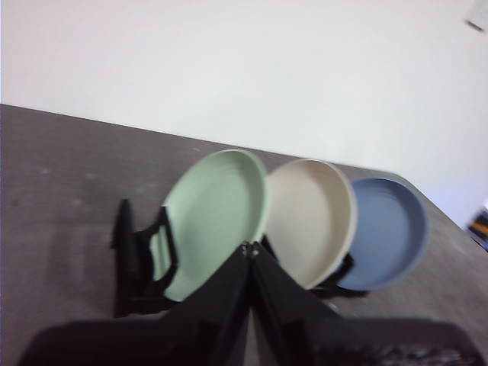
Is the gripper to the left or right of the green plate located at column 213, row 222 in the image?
Right.

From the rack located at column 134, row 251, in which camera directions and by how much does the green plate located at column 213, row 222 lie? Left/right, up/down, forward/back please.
Right: 3.1 inches; up: 0.9 inches; forward: 2.9 inches.

